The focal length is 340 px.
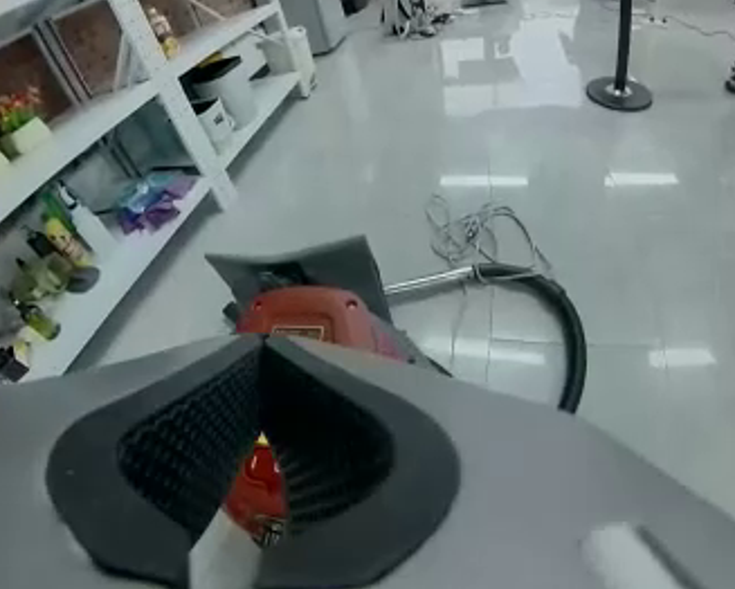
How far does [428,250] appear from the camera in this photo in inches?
36.92

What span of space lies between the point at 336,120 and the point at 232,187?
2.076 feet

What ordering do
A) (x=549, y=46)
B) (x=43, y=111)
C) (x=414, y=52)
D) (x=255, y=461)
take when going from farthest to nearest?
(x=414, y=52), (x=549, y=46), (x=43, y=111), (x=255, y=461)

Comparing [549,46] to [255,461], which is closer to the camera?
[255,461]

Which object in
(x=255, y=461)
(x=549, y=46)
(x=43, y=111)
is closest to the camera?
(x=255, y=461)

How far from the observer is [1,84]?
59.8cm

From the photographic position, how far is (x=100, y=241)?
0.82m

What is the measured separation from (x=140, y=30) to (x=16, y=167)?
1.807 feet

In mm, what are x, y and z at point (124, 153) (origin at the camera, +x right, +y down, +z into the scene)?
(-1080, -589, 1168)

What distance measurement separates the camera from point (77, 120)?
0.69 meters

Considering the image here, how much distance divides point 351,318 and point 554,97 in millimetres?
1447

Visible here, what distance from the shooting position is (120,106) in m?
0.67

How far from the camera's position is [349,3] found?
2.83 meters

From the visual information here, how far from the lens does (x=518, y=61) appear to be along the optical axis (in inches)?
59.41

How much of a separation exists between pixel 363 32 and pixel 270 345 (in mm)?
3135

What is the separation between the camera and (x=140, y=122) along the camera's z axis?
3.467ft

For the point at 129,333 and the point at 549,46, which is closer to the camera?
the point at 129,333

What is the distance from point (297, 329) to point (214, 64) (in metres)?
1.37

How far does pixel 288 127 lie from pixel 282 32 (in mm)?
540

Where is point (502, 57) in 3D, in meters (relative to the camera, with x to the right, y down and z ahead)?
(0.816, -1.204, 1.576)

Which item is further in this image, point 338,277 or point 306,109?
point 306,109

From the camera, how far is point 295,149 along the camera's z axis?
1377 millimetres

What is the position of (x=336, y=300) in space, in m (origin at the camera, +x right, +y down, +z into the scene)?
(-0.034, 0.007, 0.388)
